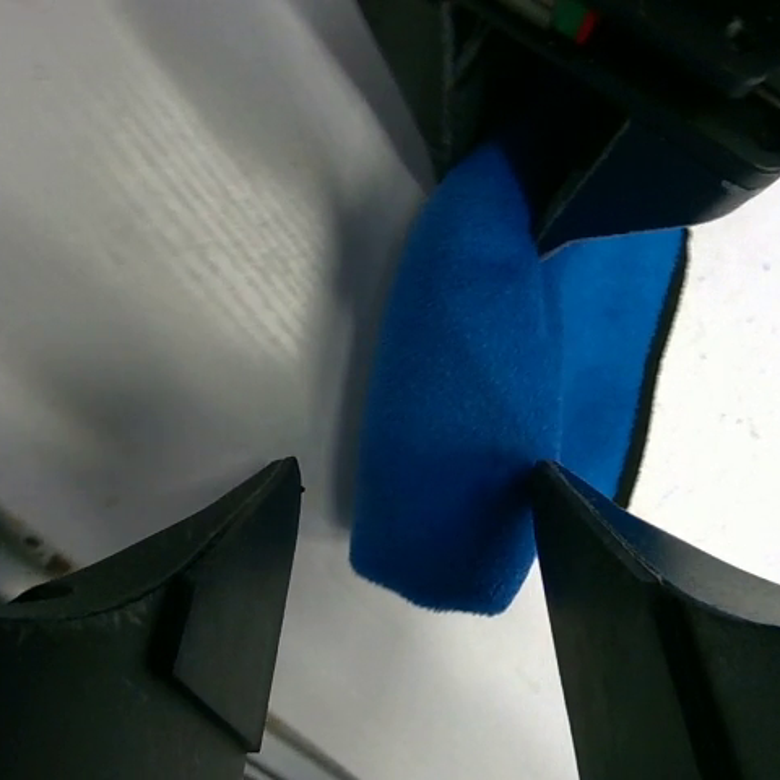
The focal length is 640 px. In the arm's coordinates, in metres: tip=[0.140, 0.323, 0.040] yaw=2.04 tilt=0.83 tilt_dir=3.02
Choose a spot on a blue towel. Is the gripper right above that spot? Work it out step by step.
Blue towel: at (517, 358)
Where the gripper would land: (414, 477)
Gap right in the picture ~ 0.023 m
Gap up in the picture ~ 0.028 m
Picture right, in the arm's axes = (cos(yaw), sin(yaw)) = (cos(2.04), sin(2.04)) = (-0.452, 0.892)
Picture up, in the arm's axes = (-sin(yaw), cos(yaw)) = (-0.892, -0.452)
Move = gap right * picture right + gap up * picture up = 0.023 * (-0.452, 0.892) + 0.028 * (-0.892, -0.452) = (-0.035, 0.008) m
New position = tip + move = (0.140, 0.323) + (-0.035, 0.008) = (0.105, 0.331) m
Distance to move = sqrt((-0.035)**2 + 0.008**2) = 0.036 m
Lined up (within 0.02 m)? 0.036 >= 0.02, so no
